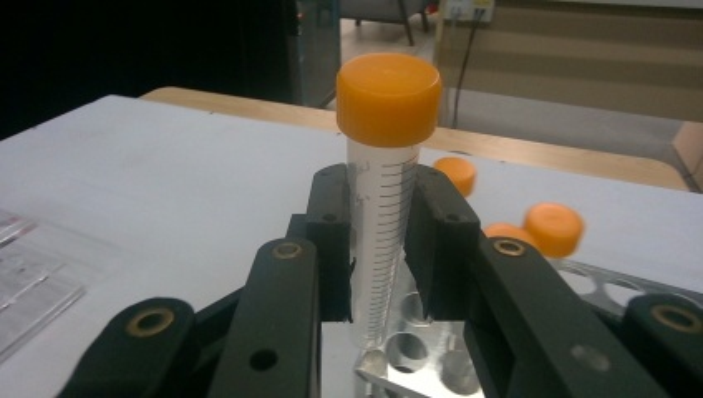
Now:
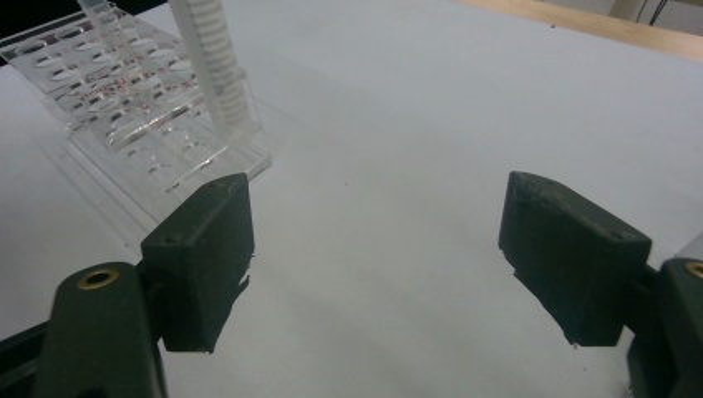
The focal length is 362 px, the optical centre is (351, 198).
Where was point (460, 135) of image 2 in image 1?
[259, 234]
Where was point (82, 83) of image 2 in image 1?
out of view
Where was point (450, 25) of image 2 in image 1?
[260, 142]
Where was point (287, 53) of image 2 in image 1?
[112, 185]
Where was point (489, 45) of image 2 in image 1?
[290, 155]
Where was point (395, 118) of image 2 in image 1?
[206, 229]
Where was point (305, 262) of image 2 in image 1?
hidden
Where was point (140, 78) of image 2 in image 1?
out of view
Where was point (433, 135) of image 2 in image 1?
[237, 238]
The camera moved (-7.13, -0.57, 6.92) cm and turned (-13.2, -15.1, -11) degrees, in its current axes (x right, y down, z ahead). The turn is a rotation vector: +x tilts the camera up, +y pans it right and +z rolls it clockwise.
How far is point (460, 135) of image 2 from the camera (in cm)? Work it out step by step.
In image 1: (259, 234)
Lens distortion: small
With the camera's turn undone = (259, 234) rotated by (13.2, 15.1, 11) degrees = (359, 142)
Disparity in x = 359 - 460 = -101 px
Pixels from centre = 359 - 351 = 8 px
Depth = (focal length × move right - pixels from centre × move ahead) / disparity = (362 × (-7.13) - 8 × 6.92) / (-101) = (-2581.06 - 55.36) / (-101) = -2636.42 / (-101) = 26.1 cm
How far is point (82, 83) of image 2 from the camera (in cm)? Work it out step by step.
In image 1: out of view, so can't triangulate
Depth ≈ 20.3 cm
